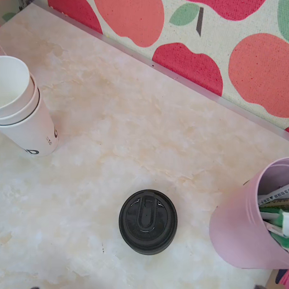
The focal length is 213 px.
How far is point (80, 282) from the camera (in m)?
0.328
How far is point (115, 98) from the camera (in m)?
0.453
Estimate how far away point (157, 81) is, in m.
0.472
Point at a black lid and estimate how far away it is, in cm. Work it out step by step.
Location: (147, 221)
Opposite edges: (119, 222), (177, 222)
Size in pixels = 177 - 119 = 58 px
Real size: about 8.8 cm
Distance from the camera = focal length * real size / size in pixels = 213 * 8.8 / 58 = 32.3 cm
